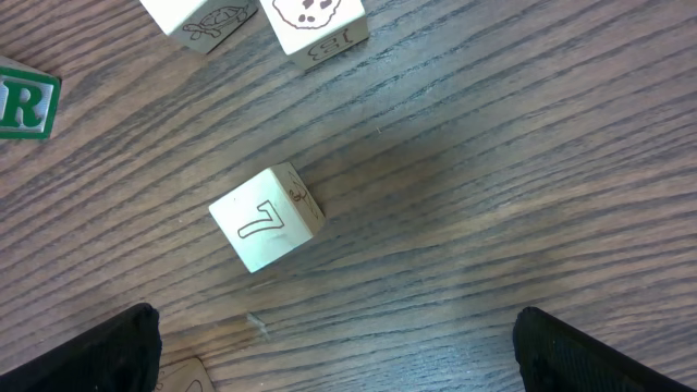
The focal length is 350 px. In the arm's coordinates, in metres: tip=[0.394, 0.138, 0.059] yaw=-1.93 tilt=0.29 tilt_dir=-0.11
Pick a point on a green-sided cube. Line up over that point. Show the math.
Green-sided cube: at (29, 88)
Where the gripper would land: (356, 251)
Gap right in the image ≈ -0.137 m
Gap up in the image ≈ 0.070 m
Image right, in the arm's axes = (cos(yaw), sin(yaw)) = (cos(-1.93), sin(-1.93)) = (-0.352, -0.936)
Image up, in the arm's axes = (-sin(yaw), cos(yaw)) = (0.936, -0.352)
Move = gap right × image right + gap up × image up = -0.137 × (-0.352, -0.936) + 0.070 × (0.936, -0.352) = (0.114, 0.104) m
New position = tip + move = (0.394, 0.138) + (0.114, 0.104) = (0.508, 0.242) m
Distance to move = √(0.114² + 0.104²) = 0.154 m
Lined up to begin with (within 0.02 m)? 0.154 ≥ 0.02, so no
